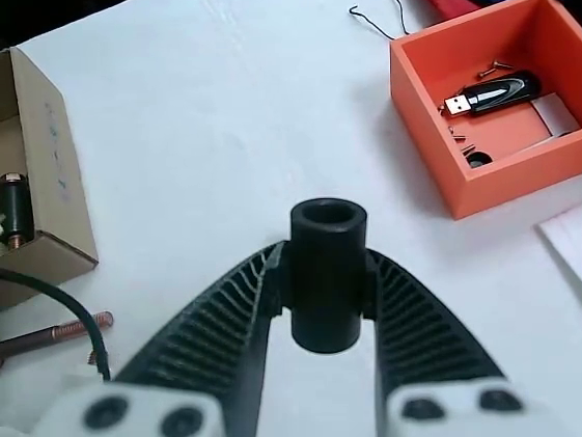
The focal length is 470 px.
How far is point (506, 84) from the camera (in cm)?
29.3
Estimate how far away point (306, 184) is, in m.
0.294
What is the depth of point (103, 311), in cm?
27.2
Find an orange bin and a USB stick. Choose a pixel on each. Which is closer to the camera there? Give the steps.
Orange bin: at (519, 174), depth ≈ 24.4 cm
USB stick: at (489, 98), depth ≈ 29.1 cm
Comparison: 24.4 < 29.1
Closer: orange bin
